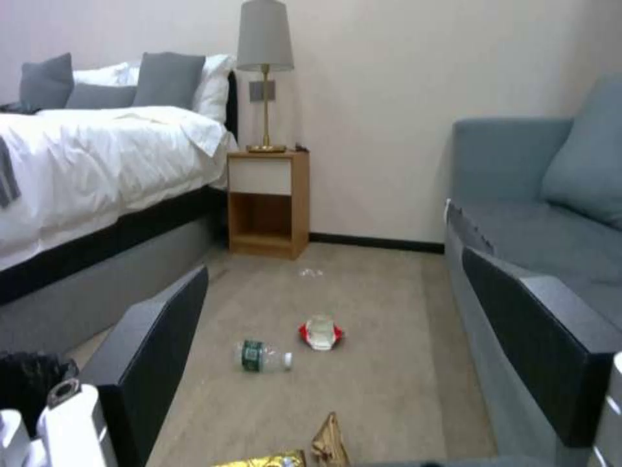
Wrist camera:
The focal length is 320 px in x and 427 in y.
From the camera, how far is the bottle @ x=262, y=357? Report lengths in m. Approx. 0.95 m.
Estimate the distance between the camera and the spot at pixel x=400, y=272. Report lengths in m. Approx. 1.63 m.
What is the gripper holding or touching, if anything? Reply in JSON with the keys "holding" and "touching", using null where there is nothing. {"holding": null, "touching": null}
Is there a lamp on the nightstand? Yes, there is.
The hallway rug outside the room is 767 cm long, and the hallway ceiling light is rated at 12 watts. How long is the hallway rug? The hallway rug is 767 cm long.
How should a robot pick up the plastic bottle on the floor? Grip it gently around the middle so the thin plastic doesn't get crushed.
